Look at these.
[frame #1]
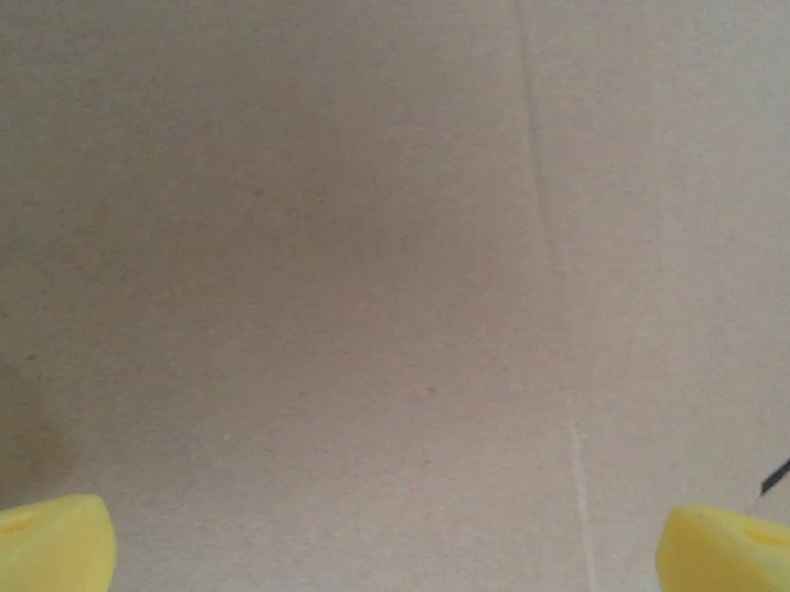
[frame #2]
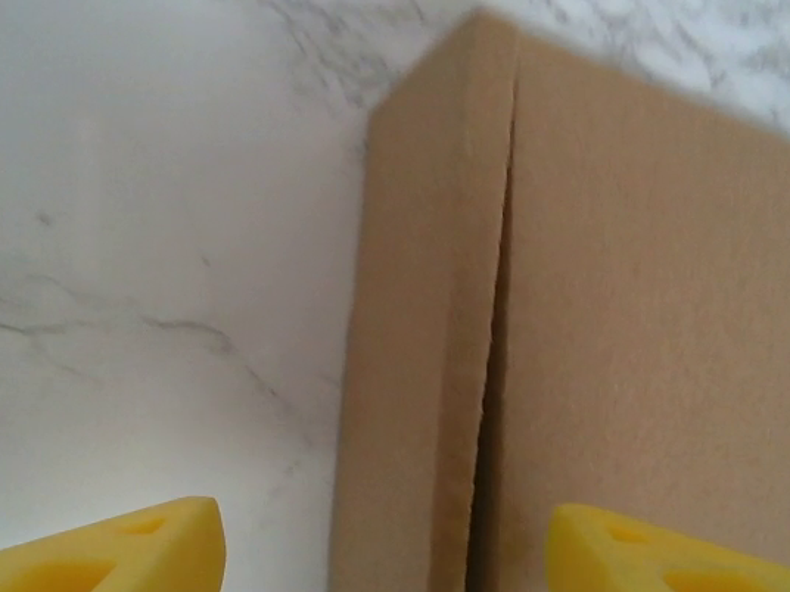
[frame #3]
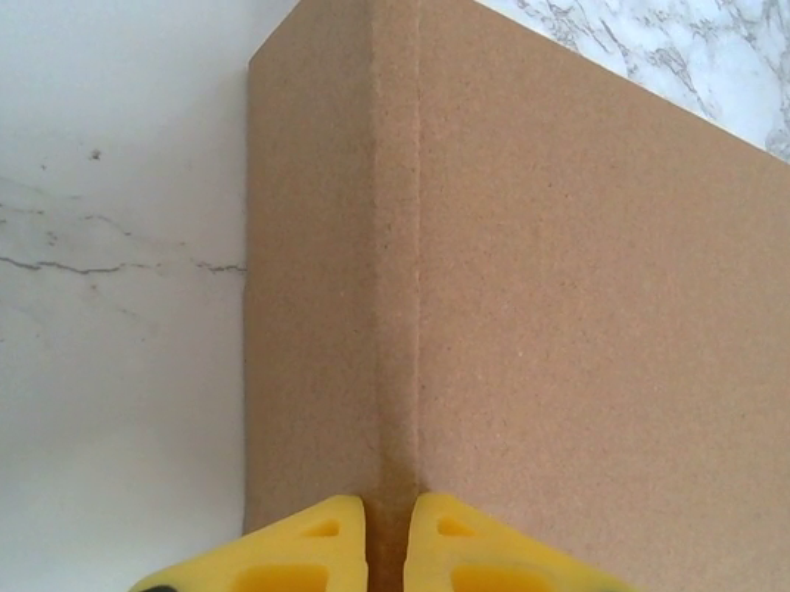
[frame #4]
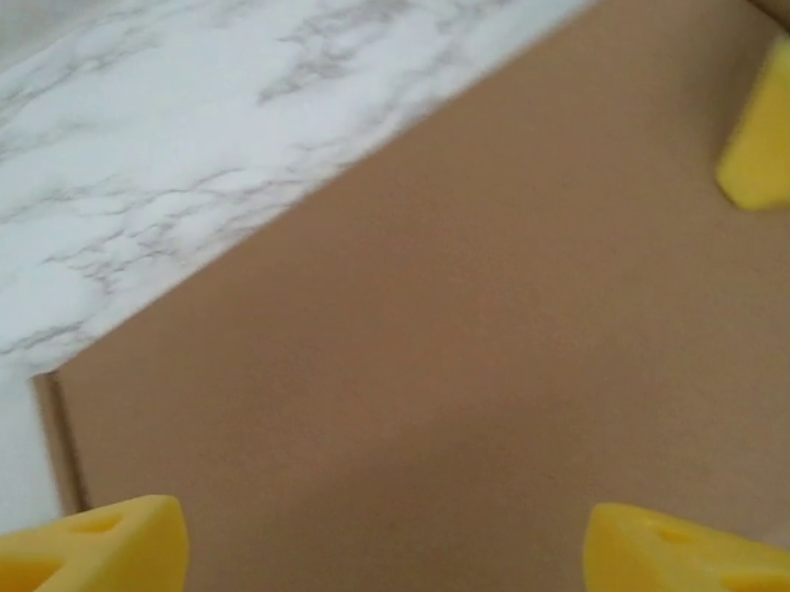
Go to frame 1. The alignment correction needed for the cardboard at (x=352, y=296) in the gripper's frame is 0.9 centimetres left and 1.6 centimetres up.
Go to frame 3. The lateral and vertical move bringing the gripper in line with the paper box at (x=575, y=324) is 4.5 centimetres right and 1.0 centimetres up.
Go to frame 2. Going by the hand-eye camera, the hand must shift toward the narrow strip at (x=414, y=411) up.
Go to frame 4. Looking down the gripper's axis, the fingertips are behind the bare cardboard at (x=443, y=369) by 8.5 centimetres.
